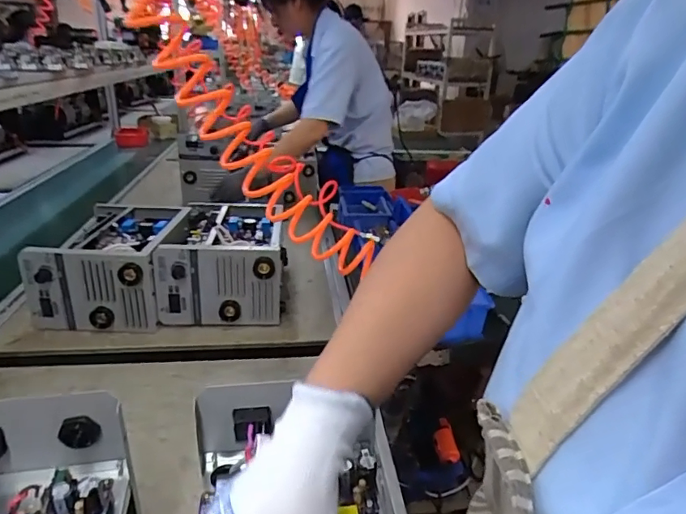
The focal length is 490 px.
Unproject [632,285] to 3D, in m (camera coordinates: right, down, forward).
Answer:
(0.114, 0.011, 0.191)

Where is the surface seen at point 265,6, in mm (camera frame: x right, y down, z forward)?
(-245, -790, 1542)

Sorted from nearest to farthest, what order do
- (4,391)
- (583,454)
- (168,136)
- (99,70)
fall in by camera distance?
(583,454) < (4,391) < (99,70) < (168,136)

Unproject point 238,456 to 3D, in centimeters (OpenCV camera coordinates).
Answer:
(-9.3, 17.8, 43.7)

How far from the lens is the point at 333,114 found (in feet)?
4.698

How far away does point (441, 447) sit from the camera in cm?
101.0

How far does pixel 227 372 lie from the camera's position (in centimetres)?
76.9

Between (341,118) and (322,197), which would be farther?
(341,118)

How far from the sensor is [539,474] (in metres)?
0.198

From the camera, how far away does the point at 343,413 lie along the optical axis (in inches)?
11.11

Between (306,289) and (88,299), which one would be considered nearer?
(88,299)

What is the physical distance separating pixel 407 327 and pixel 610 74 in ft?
0.591

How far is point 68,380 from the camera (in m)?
0.746

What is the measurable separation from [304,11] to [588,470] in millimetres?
1739

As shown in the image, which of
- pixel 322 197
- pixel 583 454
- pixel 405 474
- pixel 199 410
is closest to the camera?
pixel 583 454

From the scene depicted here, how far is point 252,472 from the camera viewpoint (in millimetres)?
292

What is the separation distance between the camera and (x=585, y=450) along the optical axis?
187 millimetres

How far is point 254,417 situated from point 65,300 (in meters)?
0.604

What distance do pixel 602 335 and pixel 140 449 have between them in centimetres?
60.1

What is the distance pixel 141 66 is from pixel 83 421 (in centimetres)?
184.3

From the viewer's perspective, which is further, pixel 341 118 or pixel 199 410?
pixel 341 118

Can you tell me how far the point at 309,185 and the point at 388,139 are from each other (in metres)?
0.343

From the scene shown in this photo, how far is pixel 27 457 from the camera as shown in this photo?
39.8 centimetres
